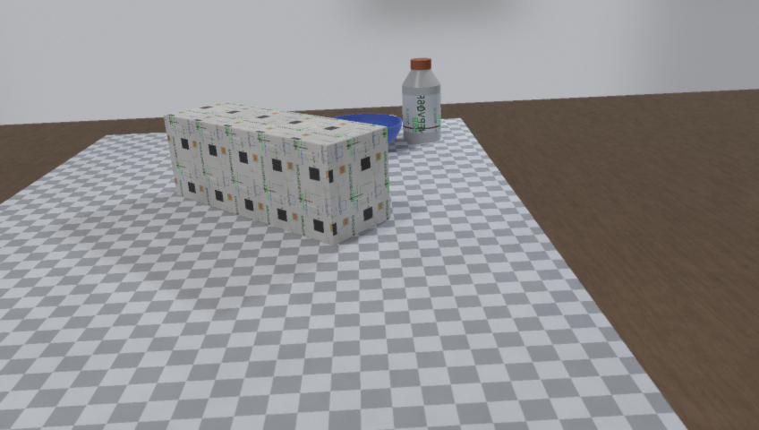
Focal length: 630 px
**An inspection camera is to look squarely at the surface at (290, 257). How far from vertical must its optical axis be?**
about 0°

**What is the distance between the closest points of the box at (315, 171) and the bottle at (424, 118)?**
about 0.251 m

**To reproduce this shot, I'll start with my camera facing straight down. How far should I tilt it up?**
about 69°

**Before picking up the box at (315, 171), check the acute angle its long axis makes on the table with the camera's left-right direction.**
about 40°

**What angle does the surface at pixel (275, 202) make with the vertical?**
about 0°

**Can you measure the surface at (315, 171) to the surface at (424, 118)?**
about 0.368 m

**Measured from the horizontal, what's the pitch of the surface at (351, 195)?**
about 90°

